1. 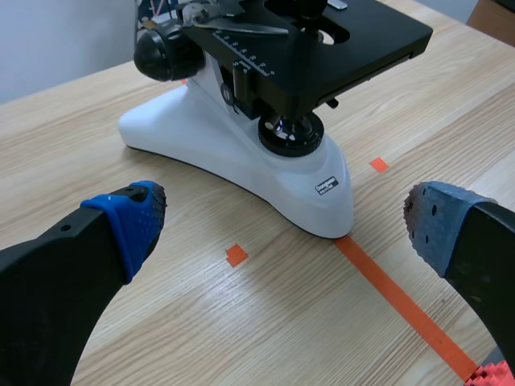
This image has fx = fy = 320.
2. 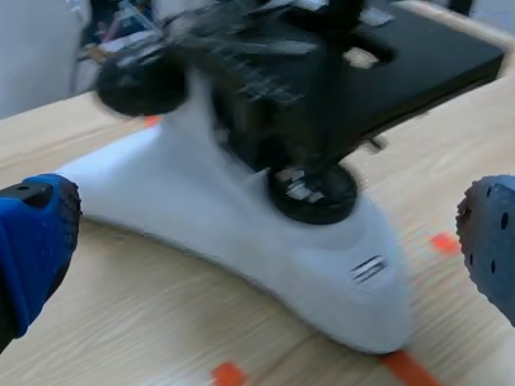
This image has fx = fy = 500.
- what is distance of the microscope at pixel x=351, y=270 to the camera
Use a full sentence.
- The distance from the camera to the microscope at pixel x=351, y=270 comes out to 31.7 cm.
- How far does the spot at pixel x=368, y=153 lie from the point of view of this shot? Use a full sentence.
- Measured from the camera, the spot at pixel x=368, y=153 is 50.9 cm away.
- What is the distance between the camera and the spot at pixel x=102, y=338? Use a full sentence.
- The picture puts the spot at pixel x=102, y=338 at a depth of 33.4 cm.
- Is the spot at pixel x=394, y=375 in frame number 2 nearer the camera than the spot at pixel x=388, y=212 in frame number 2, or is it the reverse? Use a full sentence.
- In the depth comparison of the spot at pixel x=394, y=375 in frame number 2 and the spot at pixel x=388, y=212 in frame number 2, the closer one is the spot at pixel x=394, y=375 in frame number 2.
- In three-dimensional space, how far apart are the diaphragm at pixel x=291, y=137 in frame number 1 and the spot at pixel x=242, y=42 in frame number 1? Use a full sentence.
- A string stretched from the diaphragm at pixel x=291, y=137 in frame number 1 to the spot at pixel x=242, y=42 in frame number 1 would measure 10.3 cm.
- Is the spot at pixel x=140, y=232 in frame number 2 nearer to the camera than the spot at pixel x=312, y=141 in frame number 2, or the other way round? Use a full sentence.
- Of the spot at pixel x=312, y=141 in frame number 2 and the spot at pixel x=140, y=232 in frame number 2, the one in front from the camera's view is the spot at pixel x=312, y=141 in frame number 2.
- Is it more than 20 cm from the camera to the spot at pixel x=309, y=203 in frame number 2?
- yes
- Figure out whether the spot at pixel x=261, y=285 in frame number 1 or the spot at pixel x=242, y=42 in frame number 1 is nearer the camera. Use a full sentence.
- Of the two, the spot at pixel x=242, y=42 in frame number 1 and the spot at pixel x=261, y=285 in frame number 1, the one nearest the camera is the spot at pixel x=242, y=42 in frame number 1.
